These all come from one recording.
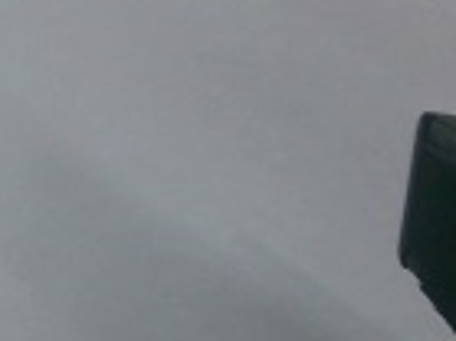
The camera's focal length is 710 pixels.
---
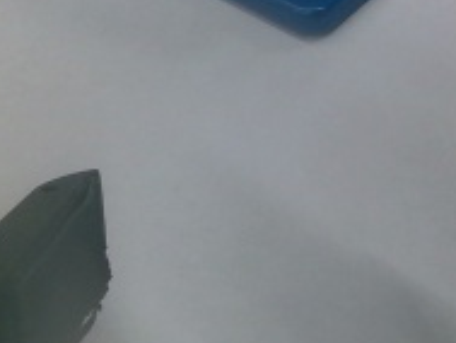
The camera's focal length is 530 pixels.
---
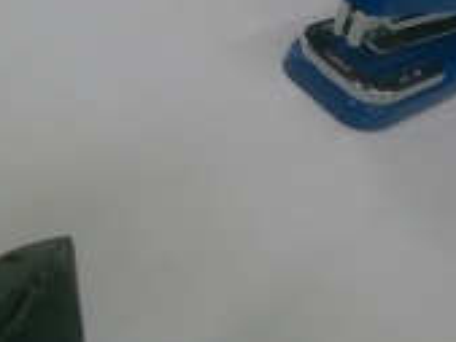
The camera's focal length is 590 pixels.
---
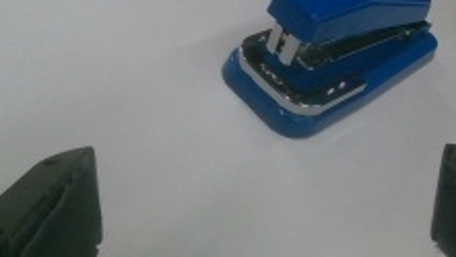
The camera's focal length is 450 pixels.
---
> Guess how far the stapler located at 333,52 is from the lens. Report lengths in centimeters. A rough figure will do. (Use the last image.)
21 cm
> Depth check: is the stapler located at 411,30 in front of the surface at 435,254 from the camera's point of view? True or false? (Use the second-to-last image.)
false
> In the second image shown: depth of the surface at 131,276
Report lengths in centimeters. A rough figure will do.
15 cm
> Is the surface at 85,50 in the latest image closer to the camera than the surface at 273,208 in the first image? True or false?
false
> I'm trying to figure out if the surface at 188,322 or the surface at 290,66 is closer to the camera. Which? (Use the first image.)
the surface at 188,322
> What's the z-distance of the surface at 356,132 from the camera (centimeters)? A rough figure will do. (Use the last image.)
22 cm
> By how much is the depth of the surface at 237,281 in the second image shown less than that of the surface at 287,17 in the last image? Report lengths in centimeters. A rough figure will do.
4 cm
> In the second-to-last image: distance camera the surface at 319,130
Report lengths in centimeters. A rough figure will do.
24 cm
